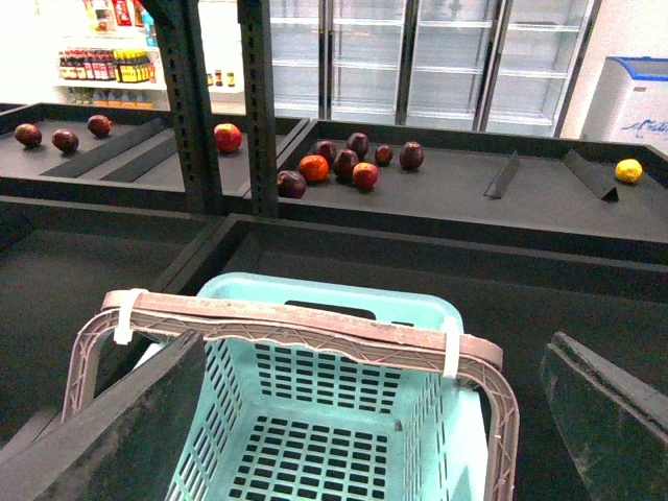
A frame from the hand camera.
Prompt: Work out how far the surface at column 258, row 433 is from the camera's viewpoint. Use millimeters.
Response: Roughly 514 mm

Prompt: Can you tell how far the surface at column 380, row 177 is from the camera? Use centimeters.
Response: Roughly 128.2 cm

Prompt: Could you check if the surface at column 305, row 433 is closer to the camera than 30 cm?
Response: No

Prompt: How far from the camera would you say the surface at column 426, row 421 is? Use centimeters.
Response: Roughly 43.0 cm

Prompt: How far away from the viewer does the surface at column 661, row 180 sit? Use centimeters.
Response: Roughly 129.0 cm

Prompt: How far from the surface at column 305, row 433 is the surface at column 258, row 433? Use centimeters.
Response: Roughly 5.8 cm

